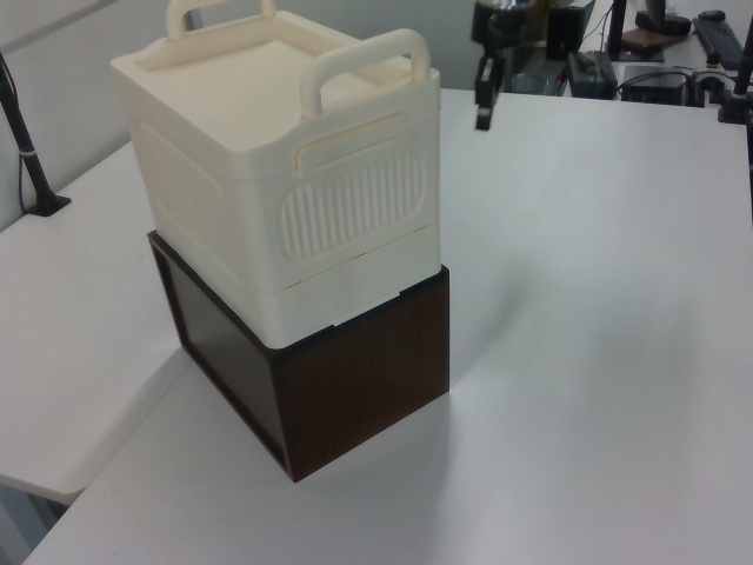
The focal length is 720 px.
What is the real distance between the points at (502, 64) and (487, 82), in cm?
4.7
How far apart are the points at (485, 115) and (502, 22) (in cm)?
13.9
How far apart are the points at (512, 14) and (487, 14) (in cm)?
3.3
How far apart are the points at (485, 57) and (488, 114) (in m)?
0.096
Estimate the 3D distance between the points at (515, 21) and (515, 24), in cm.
0.3
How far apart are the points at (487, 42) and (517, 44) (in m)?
0.042
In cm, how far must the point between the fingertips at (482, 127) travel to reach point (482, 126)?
1.4
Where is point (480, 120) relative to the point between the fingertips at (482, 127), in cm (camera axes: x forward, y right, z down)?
-1.9, -0.6, -0.6
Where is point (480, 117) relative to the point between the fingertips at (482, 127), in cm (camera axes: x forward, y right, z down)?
-2.1, -0.7, -1.1
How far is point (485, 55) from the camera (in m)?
0.999
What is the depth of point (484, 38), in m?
0.991
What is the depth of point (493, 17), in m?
0.975
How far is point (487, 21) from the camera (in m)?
0.979
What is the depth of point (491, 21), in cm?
97.7
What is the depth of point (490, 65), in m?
1.000
